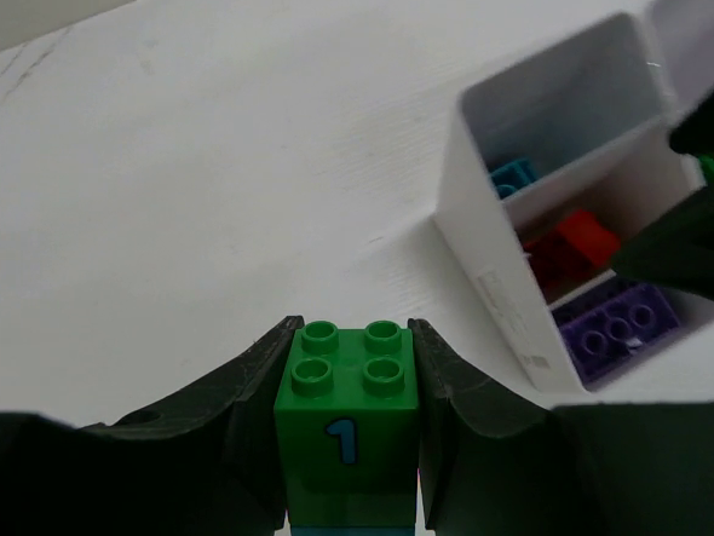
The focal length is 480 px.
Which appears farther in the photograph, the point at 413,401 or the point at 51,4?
the point at 51,4

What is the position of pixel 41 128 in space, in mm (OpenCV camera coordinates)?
(-239, -106, 366)

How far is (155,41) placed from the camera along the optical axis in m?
0.381

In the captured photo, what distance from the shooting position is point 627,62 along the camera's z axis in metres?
0.221

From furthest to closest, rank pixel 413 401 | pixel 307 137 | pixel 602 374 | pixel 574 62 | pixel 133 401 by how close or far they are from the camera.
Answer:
pixel 307 137 → pixel 133 401 → pixel 602 374 → pixel 574 62 → pixel 413 401

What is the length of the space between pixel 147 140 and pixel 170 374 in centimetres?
17.4

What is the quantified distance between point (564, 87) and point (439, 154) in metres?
0.108

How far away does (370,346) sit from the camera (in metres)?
0.118

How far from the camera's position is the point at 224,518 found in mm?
71

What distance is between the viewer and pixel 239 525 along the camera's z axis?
0.078 meters

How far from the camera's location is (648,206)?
9.86 inches

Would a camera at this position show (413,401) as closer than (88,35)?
Yes

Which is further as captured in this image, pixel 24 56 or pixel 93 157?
pixel 24 56

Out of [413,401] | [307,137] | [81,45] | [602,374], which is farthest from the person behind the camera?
[81,45]

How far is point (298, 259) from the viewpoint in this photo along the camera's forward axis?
32.6 cm

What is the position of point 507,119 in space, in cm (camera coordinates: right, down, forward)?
(7.9, -7.8, 24.6)

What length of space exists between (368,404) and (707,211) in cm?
11.2

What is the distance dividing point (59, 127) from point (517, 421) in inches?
16.06

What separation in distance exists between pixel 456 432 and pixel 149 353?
29.5cm

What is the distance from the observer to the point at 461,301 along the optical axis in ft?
1.021

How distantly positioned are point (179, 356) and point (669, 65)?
359mm

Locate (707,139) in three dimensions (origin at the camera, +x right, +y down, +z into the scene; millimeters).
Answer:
(149, -55, 195)

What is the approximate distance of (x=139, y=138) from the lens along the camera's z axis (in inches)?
14.11
